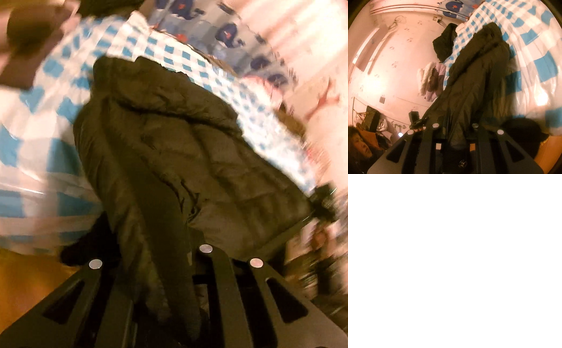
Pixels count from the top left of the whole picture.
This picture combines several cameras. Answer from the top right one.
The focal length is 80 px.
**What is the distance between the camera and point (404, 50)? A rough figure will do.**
It's 103 cm away.

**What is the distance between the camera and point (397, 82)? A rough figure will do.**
It's 93 cm away.

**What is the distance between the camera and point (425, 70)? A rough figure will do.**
It's 83 cm away.

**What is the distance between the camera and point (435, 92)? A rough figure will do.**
It's 80 cm away.

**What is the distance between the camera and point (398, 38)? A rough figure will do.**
It's 101 cm away.

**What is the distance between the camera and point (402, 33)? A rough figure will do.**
It's 105 cm away.

